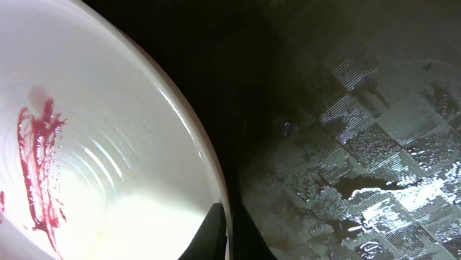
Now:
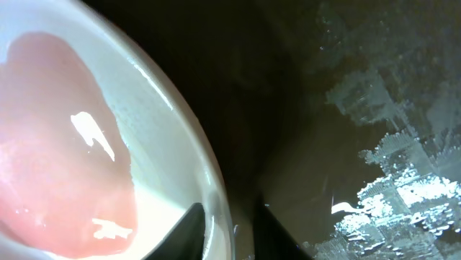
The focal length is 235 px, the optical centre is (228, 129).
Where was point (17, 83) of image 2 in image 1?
out of view
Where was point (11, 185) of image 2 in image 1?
out of view
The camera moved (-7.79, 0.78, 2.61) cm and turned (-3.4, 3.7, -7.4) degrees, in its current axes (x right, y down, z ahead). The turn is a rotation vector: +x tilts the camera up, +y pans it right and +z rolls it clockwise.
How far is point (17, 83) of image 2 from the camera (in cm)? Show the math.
In image 1: out of view, so can't triangulate
Depth by eye ≈ 10.3 cm
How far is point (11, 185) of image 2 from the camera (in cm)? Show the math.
In image 1: out of view, so can't triangulate
Depth by eye ≈ 13.0 cm
